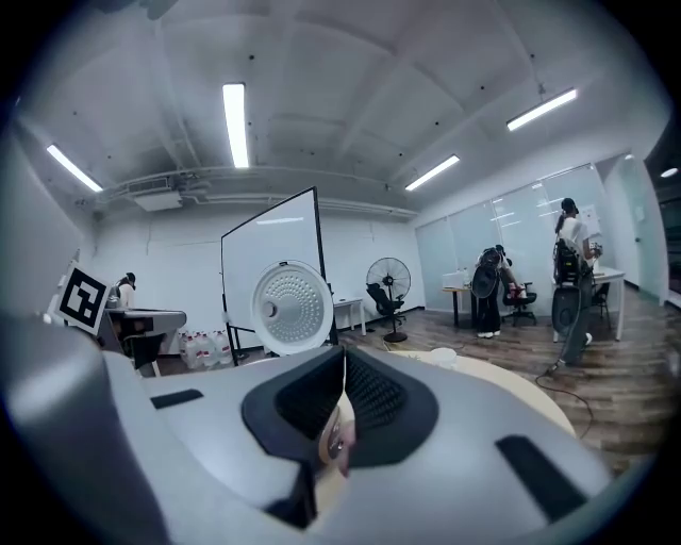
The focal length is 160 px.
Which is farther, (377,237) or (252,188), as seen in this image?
(377,237)

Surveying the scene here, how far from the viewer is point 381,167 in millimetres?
3569

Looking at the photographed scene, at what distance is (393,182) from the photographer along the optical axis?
3866mm

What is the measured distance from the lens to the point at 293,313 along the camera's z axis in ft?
1.377

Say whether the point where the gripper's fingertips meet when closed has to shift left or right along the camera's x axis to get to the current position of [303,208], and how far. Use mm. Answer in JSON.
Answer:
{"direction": "left", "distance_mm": 249}

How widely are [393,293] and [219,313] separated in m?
3.165

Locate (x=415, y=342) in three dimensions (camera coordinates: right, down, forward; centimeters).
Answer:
(108.8, 118.0, 232.1)

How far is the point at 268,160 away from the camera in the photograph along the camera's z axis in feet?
9.004

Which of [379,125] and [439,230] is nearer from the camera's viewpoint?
[379,125]

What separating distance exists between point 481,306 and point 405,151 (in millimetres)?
3416

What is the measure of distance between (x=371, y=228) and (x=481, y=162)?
299.9 centimetres

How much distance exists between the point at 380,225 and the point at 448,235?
5.714 ft

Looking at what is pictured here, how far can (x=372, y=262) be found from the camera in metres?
3.847

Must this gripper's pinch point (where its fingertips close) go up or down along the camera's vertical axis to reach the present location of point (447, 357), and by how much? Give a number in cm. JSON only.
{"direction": "down", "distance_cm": 26.6}

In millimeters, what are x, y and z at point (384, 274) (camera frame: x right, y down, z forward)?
(649, 100, 2743)

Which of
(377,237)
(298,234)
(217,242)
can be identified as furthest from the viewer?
(377,237)

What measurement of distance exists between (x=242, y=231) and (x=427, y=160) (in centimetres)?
391.1

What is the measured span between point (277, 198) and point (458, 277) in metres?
3.494

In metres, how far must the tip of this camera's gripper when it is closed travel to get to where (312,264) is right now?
0.781

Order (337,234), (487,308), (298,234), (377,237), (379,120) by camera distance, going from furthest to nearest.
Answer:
(377,237)
(337,234)
(379,120)
(487,308)
(298,234)

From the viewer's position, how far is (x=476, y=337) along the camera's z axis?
76.23 inches

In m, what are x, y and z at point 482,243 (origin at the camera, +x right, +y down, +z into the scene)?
(2.841, -0.528, 2.772)

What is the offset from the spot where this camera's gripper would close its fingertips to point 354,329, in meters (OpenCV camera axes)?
(0.176, 1.306, 3.330)

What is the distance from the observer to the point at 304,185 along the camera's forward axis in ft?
10.496

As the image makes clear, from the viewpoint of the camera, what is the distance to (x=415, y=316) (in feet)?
12.243

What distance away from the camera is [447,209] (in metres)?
3.441

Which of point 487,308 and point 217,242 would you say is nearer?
point 487,308
